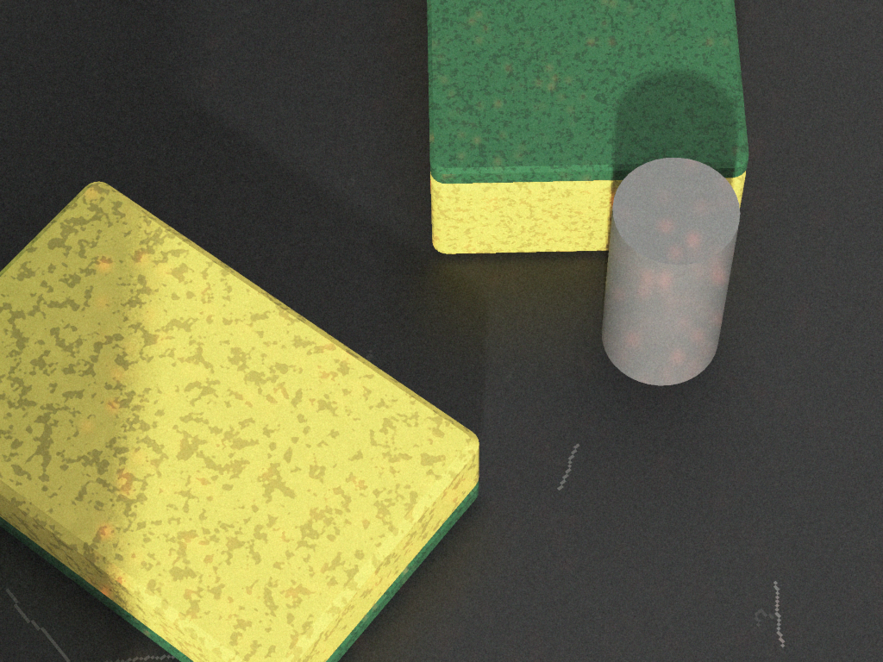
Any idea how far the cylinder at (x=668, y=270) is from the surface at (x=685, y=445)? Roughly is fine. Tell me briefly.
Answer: I'd say 5 centimeters.
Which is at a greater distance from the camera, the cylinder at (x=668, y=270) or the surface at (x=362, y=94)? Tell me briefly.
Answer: The surface at (x=362, y=94), I'd say.
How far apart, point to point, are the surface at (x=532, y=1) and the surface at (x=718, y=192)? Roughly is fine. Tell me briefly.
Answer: They're about 8 centimeters apart.
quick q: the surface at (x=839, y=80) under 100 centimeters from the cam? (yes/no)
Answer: Yes
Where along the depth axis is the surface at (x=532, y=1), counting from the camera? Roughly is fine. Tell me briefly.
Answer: I'd estimate 58 centimeters.
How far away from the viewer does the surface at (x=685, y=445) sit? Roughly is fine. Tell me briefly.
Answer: Approximately 56 centimeters.
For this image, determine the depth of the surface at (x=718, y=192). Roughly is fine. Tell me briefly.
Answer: It's roughly 53 centimeters from the lens.
